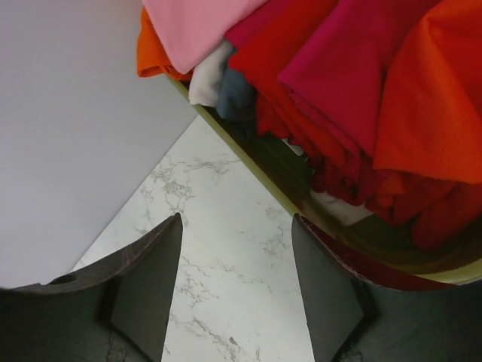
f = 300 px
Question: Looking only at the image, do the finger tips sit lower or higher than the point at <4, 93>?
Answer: lower

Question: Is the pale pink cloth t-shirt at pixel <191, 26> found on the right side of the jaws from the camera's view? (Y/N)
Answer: N

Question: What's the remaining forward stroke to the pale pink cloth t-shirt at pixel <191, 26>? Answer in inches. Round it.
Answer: 7

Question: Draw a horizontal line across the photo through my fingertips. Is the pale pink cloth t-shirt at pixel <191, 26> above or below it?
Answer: above

